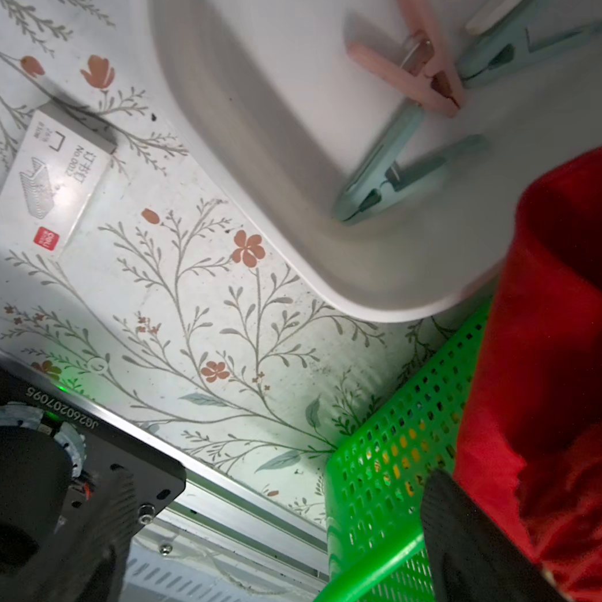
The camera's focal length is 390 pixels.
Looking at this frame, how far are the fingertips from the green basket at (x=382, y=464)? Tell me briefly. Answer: approx 154 mm
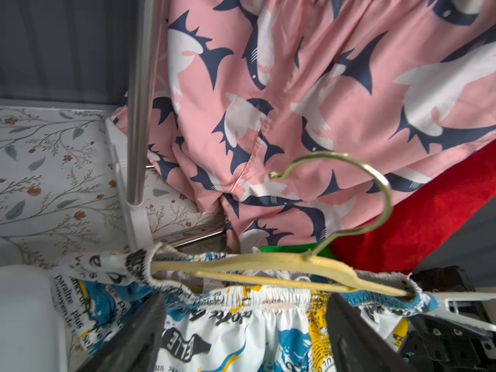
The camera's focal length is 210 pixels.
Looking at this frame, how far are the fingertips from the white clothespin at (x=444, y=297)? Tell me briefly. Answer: approx 244 mm
